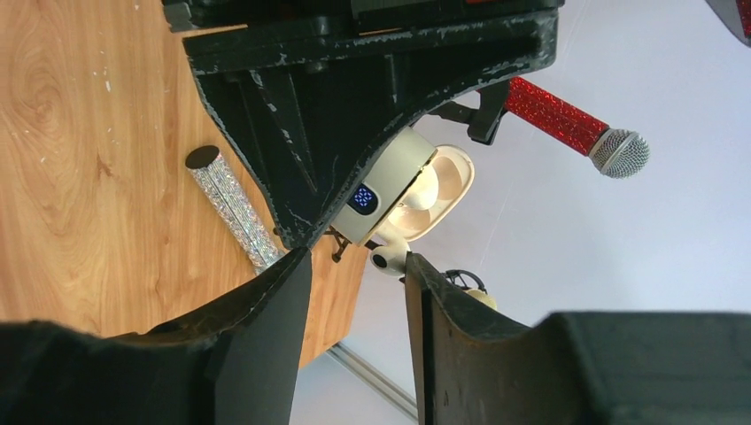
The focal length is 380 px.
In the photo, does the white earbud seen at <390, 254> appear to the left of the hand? No.
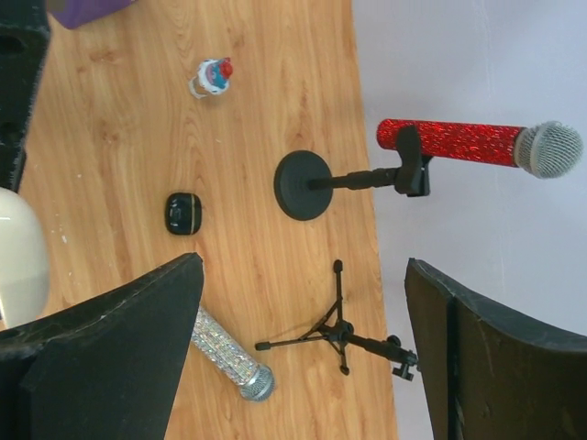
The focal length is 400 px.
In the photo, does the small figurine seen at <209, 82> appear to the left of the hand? Yes.
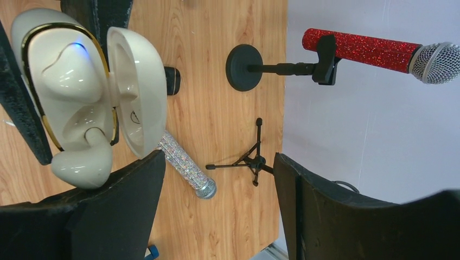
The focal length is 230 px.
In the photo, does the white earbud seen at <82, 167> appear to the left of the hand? Yes.
